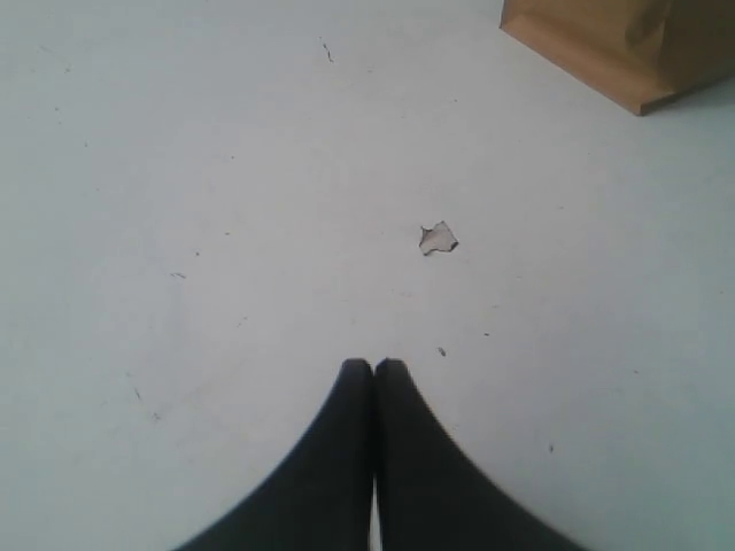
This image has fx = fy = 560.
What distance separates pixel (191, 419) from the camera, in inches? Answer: Close to 10 in.
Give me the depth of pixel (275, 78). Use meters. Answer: It's 0.42 m away.
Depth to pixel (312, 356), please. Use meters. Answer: Pixel (312, 356) sits about 0.27 m away.
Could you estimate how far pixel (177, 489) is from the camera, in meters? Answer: Roughly 0.23 m from the viewpoint.
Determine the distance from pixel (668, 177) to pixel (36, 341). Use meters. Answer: 0.35 m
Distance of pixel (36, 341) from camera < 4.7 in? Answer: no
